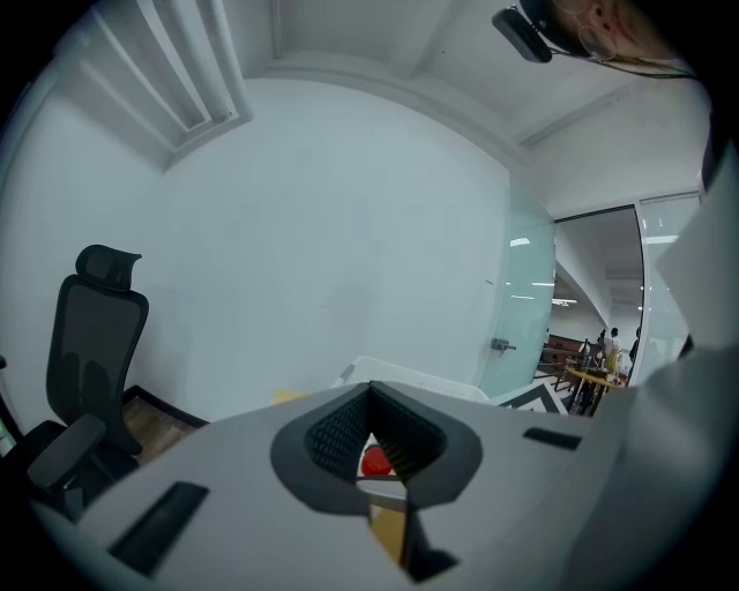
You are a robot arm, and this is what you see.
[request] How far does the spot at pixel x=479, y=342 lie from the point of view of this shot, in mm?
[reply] about 1168 millimeters
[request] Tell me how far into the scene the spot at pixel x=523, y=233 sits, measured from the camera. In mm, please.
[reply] about 1244 millimeters
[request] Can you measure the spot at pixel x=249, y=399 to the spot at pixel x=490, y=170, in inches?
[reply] about 97.7 inches
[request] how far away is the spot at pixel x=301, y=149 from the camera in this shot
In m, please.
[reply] about 0.797 meters
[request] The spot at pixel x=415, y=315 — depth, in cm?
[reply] about 101.8 centimeters
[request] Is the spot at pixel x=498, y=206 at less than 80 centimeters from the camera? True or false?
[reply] false
